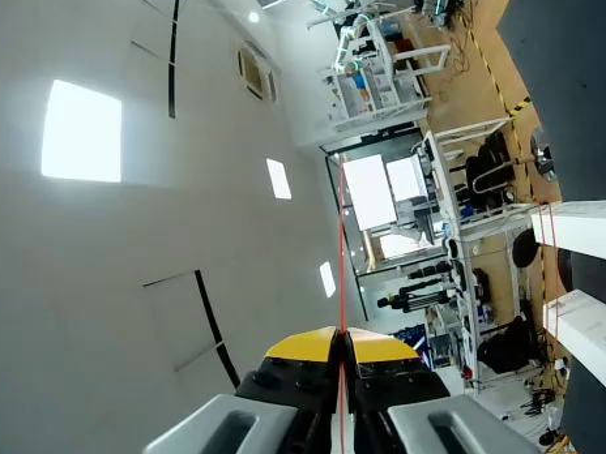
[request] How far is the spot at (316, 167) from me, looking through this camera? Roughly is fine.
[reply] I'd estimate 6.04 m.
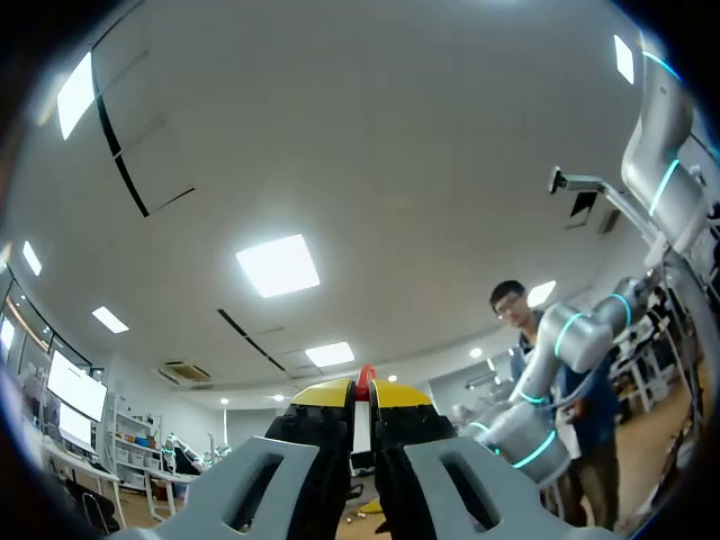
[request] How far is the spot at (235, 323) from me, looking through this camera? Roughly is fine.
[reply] I'd estimate 2.40 m.
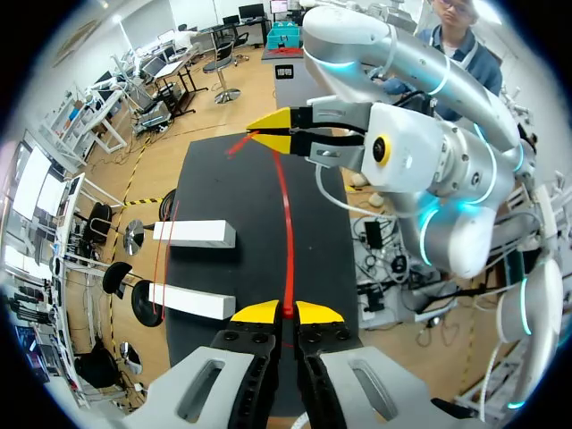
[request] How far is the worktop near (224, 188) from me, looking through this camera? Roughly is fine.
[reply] I'd estimate 0.70 m.
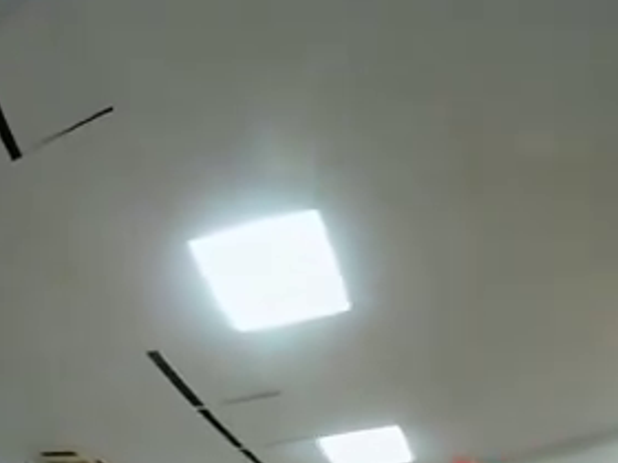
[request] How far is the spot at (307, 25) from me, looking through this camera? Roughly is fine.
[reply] I'd estimate 1.42 m.
